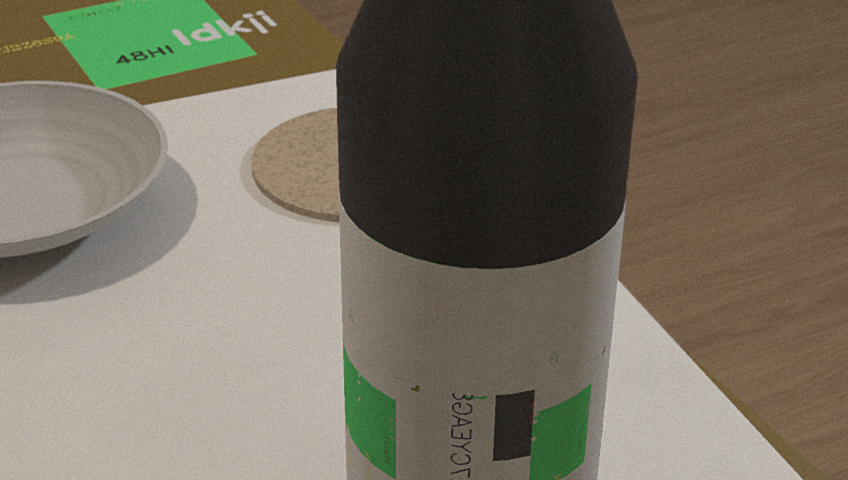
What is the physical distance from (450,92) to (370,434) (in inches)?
4.50

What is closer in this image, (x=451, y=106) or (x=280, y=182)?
(x=451, y=106)

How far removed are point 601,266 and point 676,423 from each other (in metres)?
0.180

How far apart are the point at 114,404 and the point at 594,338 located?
0.226m

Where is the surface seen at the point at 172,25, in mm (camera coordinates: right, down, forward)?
(-139, -119, 815)

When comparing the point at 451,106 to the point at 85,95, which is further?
the point at 85,95

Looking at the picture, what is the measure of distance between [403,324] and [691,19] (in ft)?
6.937

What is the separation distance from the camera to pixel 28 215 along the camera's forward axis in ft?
2.114

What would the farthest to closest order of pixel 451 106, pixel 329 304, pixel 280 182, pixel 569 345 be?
pixel 280 182 → pixel 329 304 → pixel 569 345 → pixel 451 106

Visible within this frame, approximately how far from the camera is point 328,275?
0.616 m

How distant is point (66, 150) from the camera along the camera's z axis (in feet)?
2.252

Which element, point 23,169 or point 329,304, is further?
point 23,169

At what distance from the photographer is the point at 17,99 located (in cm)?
69.5

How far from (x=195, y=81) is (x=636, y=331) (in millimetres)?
293

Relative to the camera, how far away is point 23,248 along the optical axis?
593mm

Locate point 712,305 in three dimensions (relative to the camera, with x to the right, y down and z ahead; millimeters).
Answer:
(344, 78, 1755)

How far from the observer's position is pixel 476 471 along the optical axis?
397 mm

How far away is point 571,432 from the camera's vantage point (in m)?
0.402

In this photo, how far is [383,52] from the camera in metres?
0.347

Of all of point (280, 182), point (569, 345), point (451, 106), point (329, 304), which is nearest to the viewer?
point (451, 106)

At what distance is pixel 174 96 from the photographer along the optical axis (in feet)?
2.451

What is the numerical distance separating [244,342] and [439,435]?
20.1 centimetres

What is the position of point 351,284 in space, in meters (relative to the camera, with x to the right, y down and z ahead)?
(-0.019, 0.012, 0.389)
